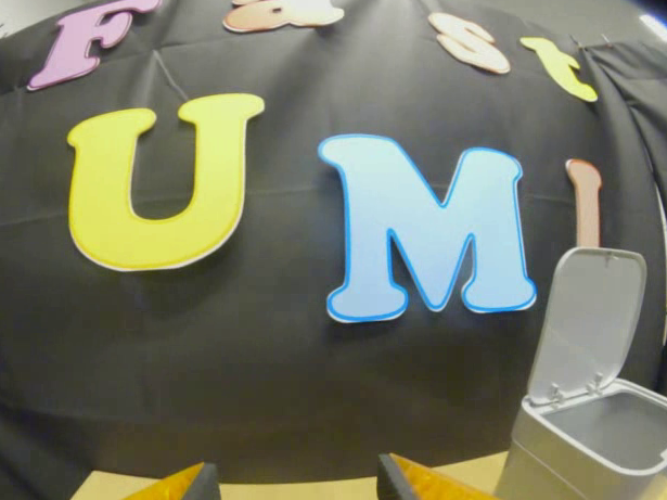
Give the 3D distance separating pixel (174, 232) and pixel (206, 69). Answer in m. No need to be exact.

Approx. 0.37 meters.

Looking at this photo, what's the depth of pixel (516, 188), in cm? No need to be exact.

Approx. 60 centimeters.

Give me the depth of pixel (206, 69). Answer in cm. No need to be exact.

Approx. 54 centimeters.

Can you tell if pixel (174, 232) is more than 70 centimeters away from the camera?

No.

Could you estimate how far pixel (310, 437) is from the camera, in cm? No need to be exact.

Approx. 48 centimeters.

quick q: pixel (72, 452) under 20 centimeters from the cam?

No.

